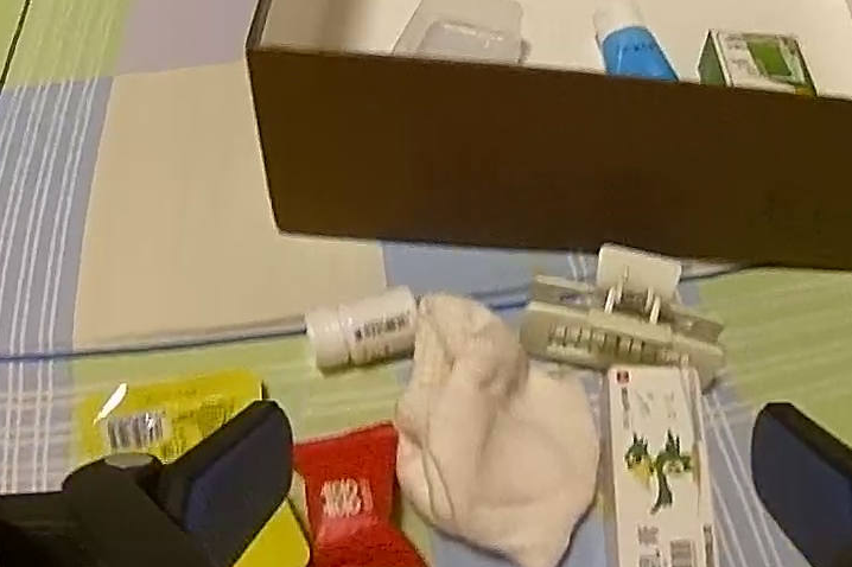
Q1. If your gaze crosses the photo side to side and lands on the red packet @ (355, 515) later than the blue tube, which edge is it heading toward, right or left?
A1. left

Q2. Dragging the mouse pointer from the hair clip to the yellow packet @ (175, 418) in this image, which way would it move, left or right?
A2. left

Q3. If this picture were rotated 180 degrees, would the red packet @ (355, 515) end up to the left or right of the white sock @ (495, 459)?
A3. right

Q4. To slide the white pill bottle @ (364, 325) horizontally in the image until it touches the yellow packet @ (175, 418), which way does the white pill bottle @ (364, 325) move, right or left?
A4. left

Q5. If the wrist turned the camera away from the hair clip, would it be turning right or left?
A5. left

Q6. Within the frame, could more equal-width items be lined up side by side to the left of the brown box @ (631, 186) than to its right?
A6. yes

